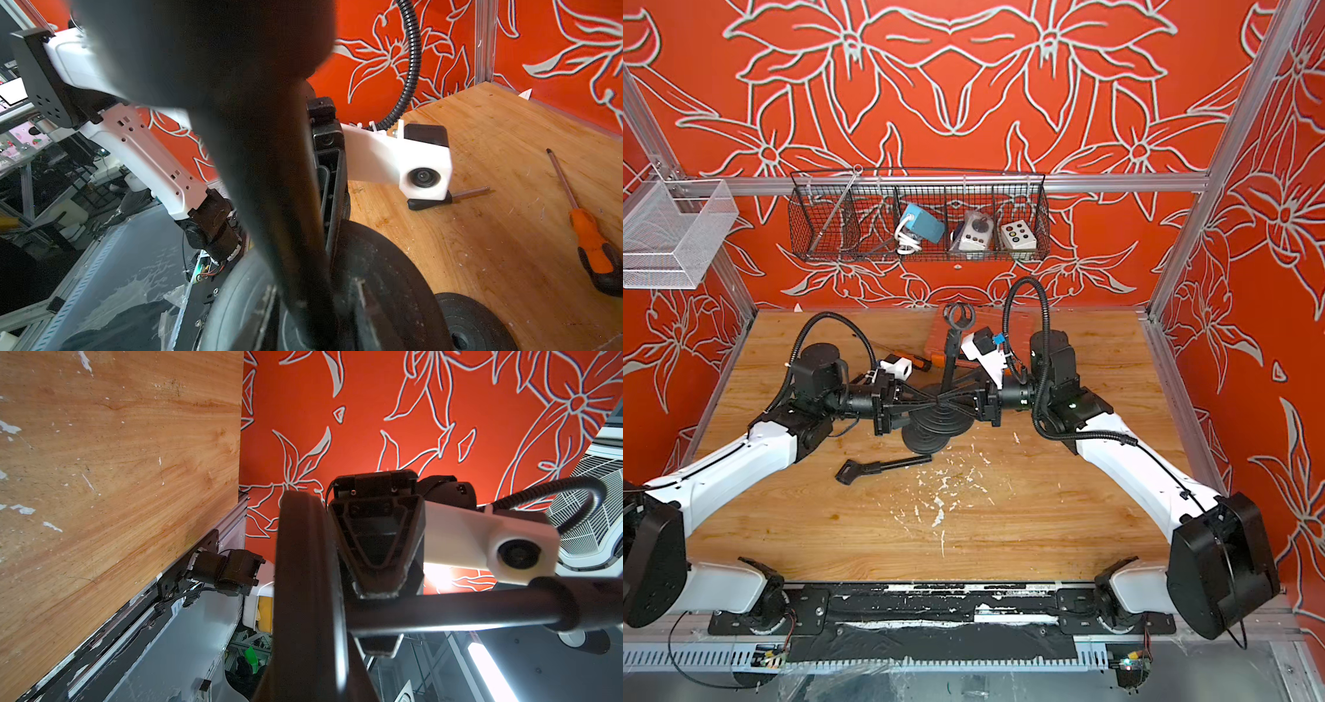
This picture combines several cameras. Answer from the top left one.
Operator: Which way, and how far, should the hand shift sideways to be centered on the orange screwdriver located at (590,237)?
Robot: Right: 34.5 cm.
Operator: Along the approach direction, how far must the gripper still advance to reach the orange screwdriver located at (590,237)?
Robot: 17.1 cm.
